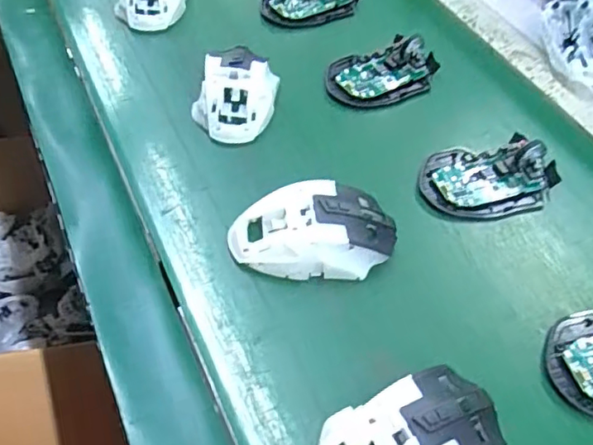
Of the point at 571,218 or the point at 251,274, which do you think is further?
the point at 571,218

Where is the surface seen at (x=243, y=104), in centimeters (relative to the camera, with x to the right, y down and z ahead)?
(-4.4, -9.8, 47.4)

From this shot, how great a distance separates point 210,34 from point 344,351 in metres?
0.353

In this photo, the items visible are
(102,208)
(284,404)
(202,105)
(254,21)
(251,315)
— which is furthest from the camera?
(254,21)

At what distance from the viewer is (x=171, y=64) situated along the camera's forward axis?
52.6 centimetres

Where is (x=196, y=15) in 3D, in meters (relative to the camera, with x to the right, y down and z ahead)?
(-0.101, -0.210, 0.580)

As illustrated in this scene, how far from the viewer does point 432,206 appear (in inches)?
17.62

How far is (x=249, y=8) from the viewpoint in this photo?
59.3 centimetres

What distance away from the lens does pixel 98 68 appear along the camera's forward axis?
0.520 meters

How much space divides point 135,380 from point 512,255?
0.279 meters

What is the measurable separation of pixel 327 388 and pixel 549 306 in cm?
17.2

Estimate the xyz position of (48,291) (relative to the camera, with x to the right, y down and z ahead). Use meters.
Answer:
(-0.398, 0.111, 0.919)

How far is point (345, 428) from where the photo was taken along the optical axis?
306mm

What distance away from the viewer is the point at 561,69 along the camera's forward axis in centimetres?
57.3

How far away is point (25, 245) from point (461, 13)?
2.465 feet

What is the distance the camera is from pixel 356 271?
39.3cm

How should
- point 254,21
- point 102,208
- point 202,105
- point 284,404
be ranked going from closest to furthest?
point 284,404, point 102,208, point 202,105, point 254,21

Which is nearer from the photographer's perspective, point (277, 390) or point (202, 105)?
point (277, 390)

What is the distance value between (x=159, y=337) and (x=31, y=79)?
0.272 m

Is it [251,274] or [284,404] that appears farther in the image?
[251,274]

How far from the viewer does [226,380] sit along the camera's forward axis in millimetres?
343

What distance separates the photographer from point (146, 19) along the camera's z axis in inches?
21.92
